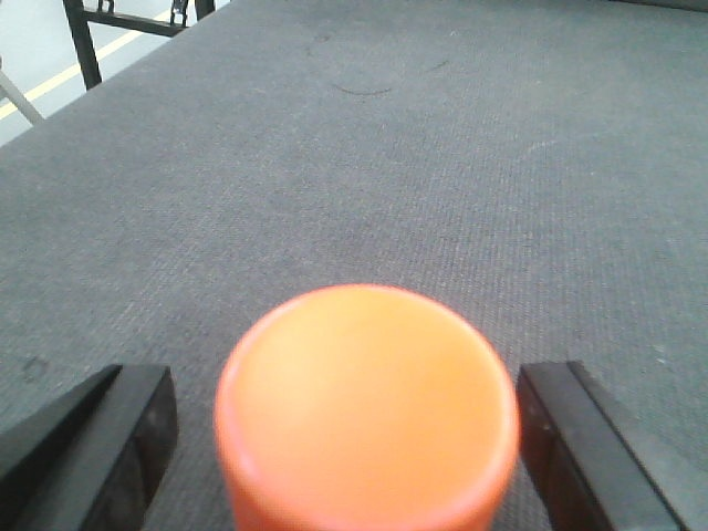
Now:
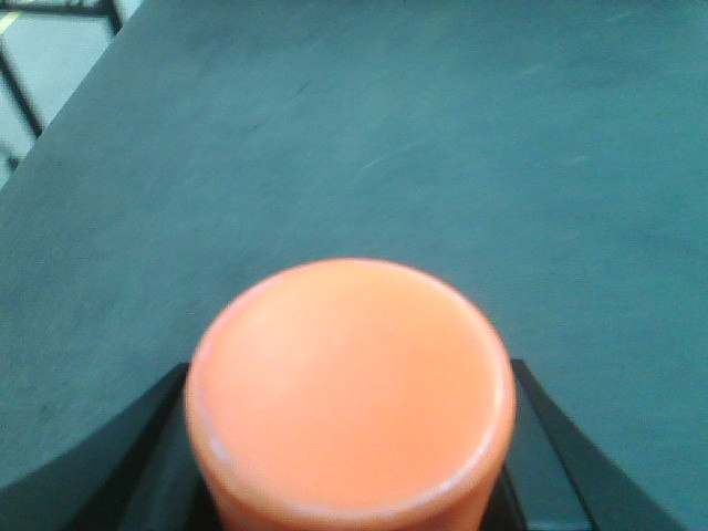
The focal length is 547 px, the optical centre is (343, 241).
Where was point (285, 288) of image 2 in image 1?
moved
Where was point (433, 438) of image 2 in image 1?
moved
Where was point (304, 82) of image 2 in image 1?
[440, 60]
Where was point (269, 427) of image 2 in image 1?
moved
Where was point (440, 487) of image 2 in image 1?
moved
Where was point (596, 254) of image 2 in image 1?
out of view
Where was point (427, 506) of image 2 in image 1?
moved
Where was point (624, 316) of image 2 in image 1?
out of view
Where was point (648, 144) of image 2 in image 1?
out of view
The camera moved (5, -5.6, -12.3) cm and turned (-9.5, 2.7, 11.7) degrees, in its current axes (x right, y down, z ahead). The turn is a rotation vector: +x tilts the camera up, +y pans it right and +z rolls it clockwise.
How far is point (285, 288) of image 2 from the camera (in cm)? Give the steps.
Same point in image 1: it moved, so can't triangulate
Estimated depth ≈ 9.3 cm
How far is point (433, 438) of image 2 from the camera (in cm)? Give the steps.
Same point in image 1: it moved, so can't triangulate
Estimated depth ≈ 7.1 cm
